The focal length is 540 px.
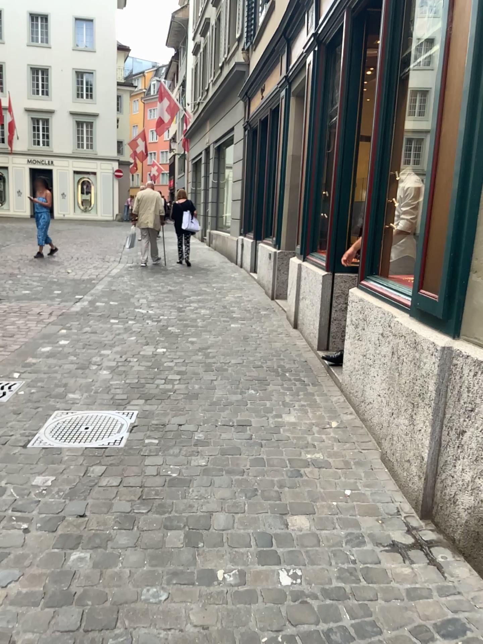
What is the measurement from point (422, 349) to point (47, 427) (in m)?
2.09

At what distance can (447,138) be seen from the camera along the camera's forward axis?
2217 mm

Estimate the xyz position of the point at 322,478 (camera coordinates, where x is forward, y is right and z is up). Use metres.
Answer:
(2.62, 0.40, -0.79)

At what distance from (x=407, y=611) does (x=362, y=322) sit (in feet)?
5.99

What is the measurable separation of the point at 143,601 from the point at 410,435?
1.33 metres

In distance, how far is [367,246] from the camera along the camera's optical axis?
3.52 metres

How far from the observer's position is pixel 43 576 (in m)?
1.89

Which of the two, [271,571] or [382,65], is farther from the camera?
[382,65]

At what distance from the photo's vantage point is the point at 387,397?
9.01 ft

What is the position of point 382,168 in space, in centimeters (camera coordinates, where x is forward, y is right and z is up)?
(338, 89, 92)

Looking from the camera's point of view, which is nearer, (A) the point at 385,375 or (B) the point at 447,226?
(B) the point at 447,226

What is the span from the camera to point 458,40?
6.94ft

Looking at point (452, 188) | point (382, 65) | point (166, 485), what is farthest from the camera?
point (382, 65)

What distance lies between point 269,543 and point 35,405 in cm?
196

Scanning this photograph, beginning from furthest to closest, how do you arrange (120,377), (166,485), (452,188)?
(120,377)
(166,485)
(452,188)

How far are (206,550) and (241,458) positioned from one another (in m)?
0.78

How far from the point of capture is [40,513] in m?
2.26

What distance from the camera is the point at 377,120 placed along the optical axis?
337cm

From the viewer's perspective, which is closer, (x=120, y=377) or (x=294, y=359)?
(x=120, y=377)

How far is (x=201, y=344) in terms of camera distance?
4.94m

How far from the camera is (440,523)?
2186 millimetres

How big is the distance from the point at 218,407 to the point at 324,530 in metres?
1.41

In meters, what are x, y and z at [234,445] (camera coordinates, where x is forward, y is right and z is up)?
(2.95, -0.04, -0.71)
